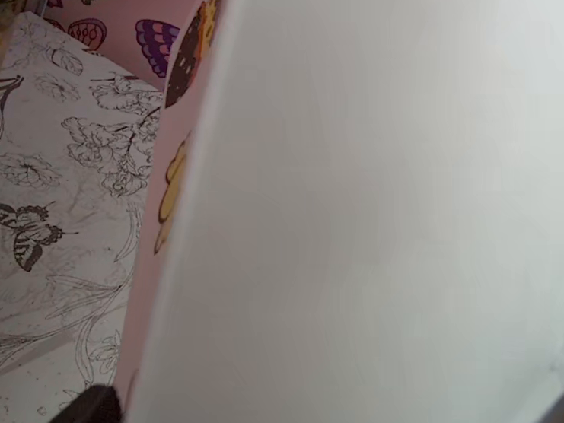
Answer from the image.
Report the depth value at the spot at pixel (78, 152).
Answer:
~0.630 m
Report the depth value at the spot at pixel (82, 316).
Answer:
~0.485 m
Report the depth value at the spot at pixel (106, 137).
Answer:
~0.674 m
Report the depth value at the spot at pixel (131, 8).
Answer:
~0.810 m
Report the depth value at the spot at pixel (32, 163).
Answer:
~0.591 m
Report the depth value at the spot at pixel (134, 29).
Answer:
~0.824 m
